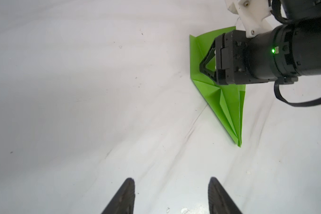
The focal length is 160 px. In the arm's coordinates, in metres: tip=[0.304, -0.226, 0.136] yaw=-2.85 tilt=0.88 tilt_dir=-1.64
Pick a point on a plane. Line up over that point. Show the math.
Plane: at (224, 102)
Going straight down, the gripper lands at: (131, 172)
Gap right in the picture ≈ 0.158 m
Gap up in the picture ≈ 0.105 m
Picture right, in the arm's axes = (cos(yaw), sin(yaw)) = (cos(-2.85), sin(-2.85)) = (-0.958, -0.287)
Picture up, in the arm's axes = (-sin(yaw), cos(yaw)) = (0.287, -0.958)
Move = gap right × picture right + gap up × picture up = 0.158 × (-0.958, -0.287) + 0.105 × (0.287, -0.958) = (-0.121, -0.146) m
Goal = tip + move = (0.304, -0.226) + (-0.121, -0.146) = (0.183, -0.372) m
Length of the move = √((-0.121)² + (-0.146)²) = 0.190 m
Lined up to begin with (within 0.02 m)? 0.190 ≥ 0.02, so no
